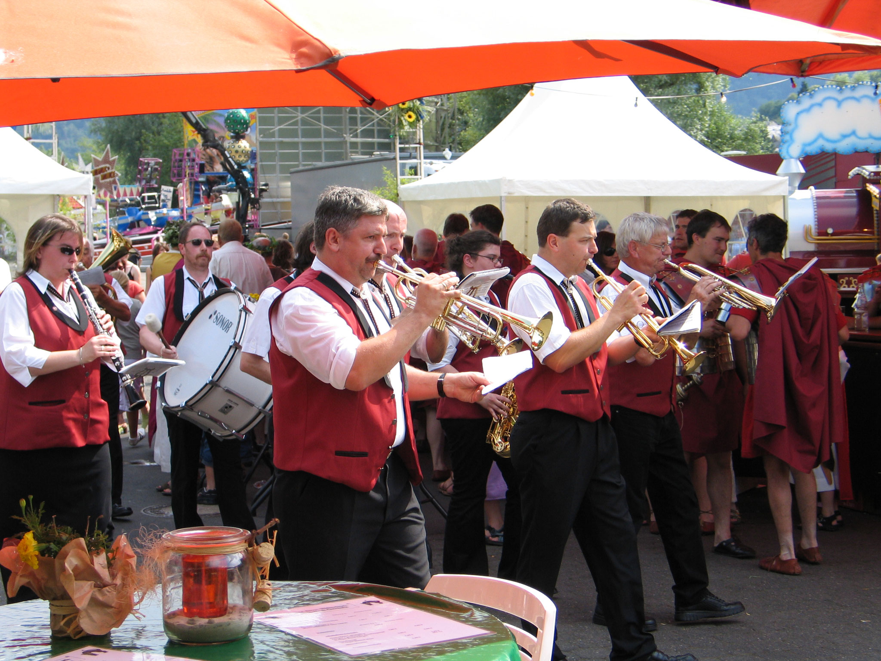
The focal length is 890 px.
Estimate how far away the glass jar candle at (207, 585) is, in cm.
205.7
